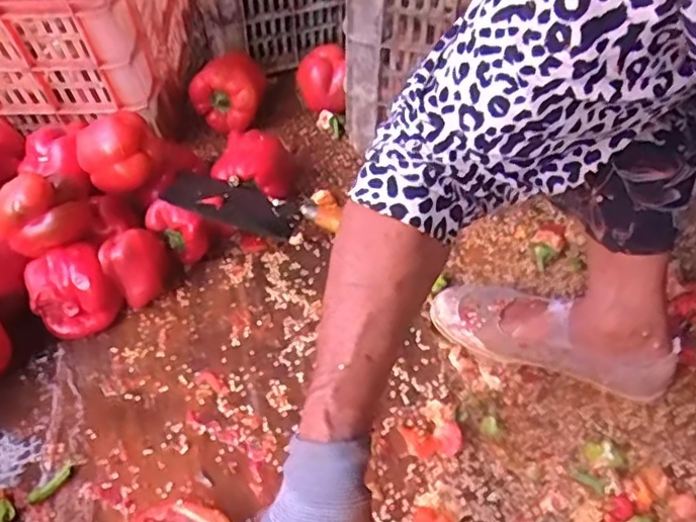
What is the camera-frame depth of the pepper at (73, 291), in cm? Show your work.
Edge pixels: (50, 251), (91, 335)
Real size across the view: about 10.0 cm
Apparent size = sqrt((91 - 50)^2 + (335 - 251)^2) = 93 px
Focal length: about 630 px
Distance from the camera = focal length * real size / apparent size = 630 * 10.0 / 93 = 67.7 cm
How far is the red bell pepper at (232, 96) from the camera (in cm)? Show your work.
Edge pixels: (205, 120), (259, 65)
Real size across the view: about 11.4 cm
Apparent size = sqrt((259 - 205)^2 + (120 - 65)^2) = 77 px
Distance from the camera = focal length * real size / apparent size = 630 * 11.4 / 77 = 93.3 cm
